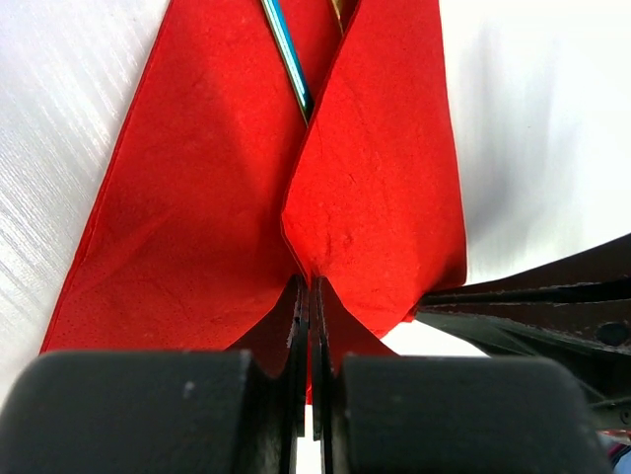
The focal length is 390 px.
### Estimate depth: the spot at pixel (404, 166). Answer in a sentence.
The spot at pixel (404, 166) is at a depth of 0.154 metres.

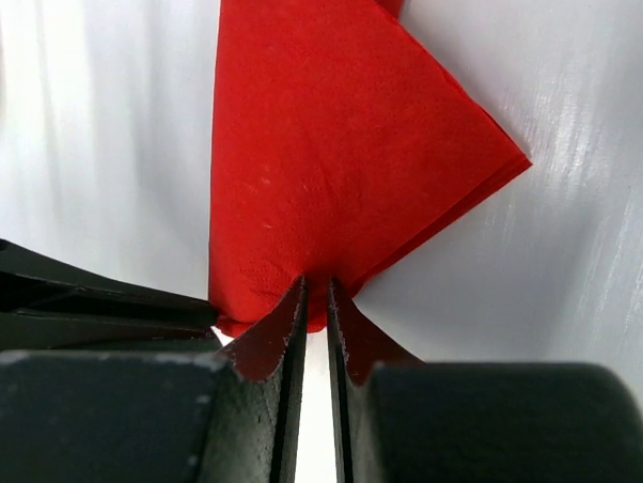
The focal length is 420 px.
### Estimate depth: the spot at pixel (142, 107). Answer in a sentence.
The spot at pixel (142, 107) is at a depth of 0.201 metres.

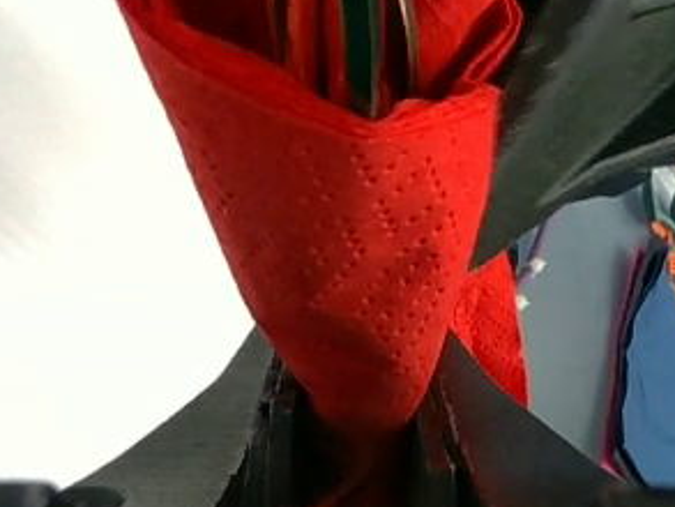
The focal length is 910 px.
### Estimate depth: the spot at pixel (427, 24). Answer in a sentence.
The spot at pixel (427, 24) is at a depth of 0.088 metres.

